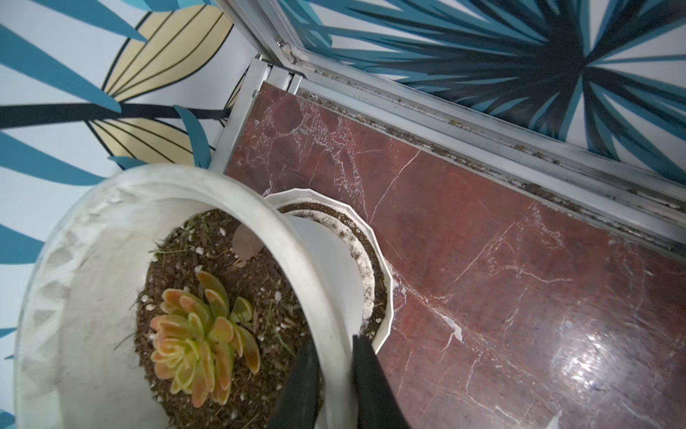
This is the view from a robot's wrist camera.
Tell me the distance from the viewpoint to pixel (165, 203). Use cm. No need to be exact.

approx. 11 cm

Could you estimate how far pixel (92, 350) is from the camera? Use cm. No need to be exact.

approx. 12 cm

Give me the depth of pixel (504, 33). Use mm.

approx. 151 mm

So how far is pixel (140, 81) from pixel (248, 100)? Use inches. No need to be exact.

approx. 4 in

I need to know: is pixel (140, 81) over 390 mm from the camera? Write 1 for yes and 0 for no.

0

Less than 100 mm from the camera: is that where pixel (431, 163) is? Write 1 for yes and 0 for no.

0

